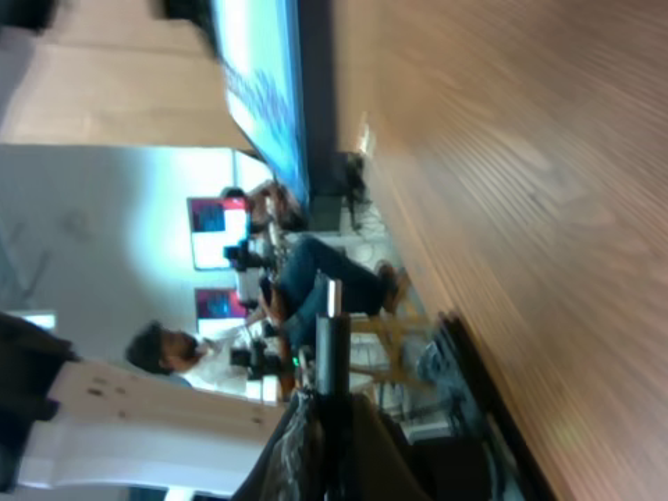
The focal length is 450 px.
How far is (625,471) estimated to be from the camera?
27.5 cm

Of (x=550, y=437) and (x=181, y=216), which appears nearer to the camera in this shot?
(x=550, y=437)

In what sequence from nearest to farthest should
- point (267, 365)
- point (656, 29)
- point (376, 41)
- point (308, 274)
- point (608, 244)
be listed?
1. point (656, 29)
2. point (608, 244)
3. point (376, 41)
4. point (267, 365)
5. point (308, 274)

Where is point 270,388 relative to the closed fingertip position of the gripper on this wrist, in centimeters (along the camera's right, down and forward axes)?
(-27.8, 57.4, 189.6)

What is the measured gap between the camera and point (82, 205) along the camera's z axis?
13.213 feet

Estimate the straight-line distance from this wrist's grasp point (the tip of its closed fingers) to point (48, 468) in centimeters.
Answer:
23.9

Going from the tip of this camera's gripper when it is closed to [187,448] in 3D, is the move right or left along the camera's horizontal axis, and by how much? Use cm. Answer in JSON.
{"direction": "left", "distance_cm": 9.4}

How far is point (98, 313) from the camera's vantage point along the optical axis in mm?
4139

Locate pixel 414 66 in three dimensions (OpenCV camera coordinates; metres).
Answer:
(0.105, -0.240, 0.582)

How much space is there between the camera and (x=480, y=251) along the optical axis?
0.437 m

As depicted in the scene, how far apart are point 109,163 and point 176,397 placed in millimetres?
4249

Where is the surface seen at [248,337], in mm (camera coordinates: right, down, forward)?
(-411, 420, 2193)

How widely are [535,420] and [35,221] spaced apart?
4.614 metres

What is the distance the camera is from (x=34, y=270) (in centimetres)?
404.9

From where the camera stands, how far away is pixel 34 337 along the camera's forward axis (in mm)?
283

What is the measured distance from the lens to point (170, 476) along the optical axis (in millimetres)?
280

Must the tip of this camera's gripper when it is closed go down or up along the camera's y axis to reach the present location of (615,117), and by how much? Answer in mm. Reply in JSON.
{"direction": "up", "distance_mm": 117}

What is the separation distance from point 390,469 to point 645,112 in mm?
277

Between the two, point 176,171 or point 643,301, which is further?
point 176,171

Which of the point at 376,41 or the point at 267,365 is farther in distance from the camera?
the point at 267,365

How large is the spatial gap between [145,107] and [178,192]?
348.2 centimetres

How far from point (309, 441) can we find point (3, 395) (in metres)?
0.253

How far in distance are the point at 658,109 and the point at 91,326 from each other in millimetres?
4630

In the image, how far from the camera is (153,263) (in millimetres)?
4159

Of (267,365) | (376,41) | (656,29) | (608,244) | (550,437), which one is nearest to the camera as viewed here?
(656,29)

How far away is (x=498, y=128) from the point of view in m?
0.399

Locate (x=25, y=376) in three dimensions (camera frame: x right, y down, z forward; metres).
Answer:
(-0.179, 0.073, 0.265)
